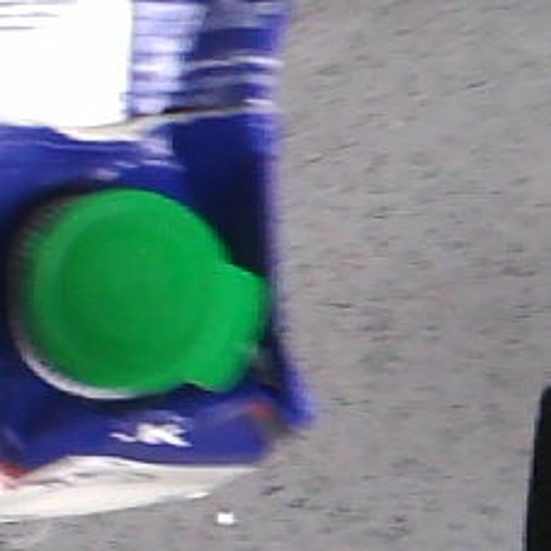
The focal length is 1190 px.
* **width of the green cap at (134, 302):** 4 cm
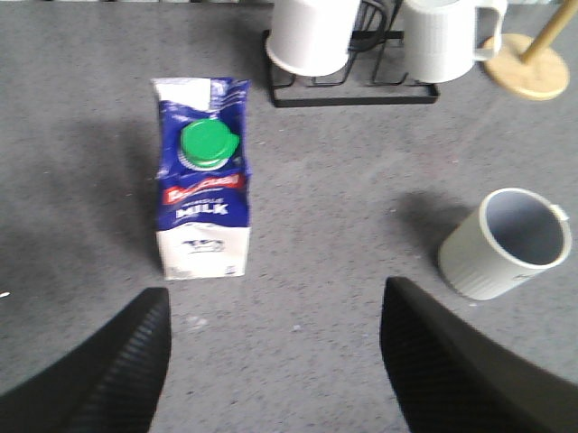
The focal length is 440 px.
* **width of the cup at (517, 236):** 8 cm
